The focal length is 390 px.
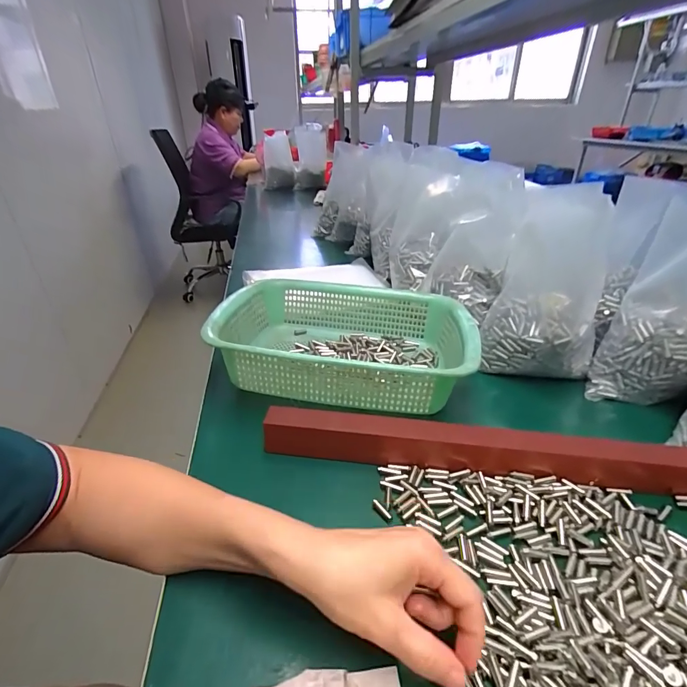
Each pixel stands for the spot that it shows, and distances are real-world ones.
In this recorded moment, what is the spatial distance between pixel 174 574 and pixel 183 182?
232.6cm

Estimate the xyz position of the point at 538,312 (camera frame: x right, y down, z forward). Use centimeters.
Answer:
(23.2, -3.7, 46.7)

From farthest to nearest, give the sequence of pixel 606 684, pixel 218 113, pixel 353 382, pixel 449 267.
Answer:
pixel 218 113 > pixel 449 267 > pixel 353 382 > pixel 606 684

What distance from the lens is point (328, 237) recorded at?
1.061 m

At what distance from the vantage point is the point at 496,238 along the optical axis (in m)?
0.533

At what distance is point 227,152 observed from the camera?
6.813ft

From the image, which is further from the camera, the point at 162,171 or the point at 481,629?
the point at 162,171

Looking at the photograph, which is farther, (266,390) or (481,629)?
(266,390)

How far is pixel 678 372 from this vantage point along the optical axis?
420mm

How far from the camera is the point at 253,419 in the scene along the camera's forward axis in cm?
44.9

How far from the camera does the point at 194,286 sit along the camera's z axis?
8.818ft

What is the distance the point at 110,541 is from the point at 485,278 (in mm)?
509

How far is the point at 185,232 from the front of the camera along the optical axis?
2.409 m

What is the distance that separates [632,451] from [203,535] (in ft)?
1.166

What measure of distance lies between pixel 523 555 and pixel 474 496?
0.059m

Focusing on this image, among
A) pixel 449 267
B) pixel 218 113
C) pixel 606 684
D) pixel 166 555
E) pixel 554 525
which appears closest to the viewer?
pixel 606 684

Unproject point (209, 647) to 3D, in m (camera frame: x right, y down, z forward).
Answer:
(-0.082, 0.186, 0.241)

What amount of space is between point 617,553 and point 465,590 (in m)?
0.153

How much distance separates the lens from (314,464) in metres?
0.376

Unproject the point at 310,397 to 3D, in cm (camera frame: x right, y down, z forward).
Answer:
(-3.5, 5.7, 41.9)

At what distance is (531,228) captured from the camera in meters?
0.487

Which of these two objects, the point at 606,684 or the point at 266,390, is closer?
the point at 606,684

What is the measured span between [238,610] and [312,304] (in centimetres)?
40.2
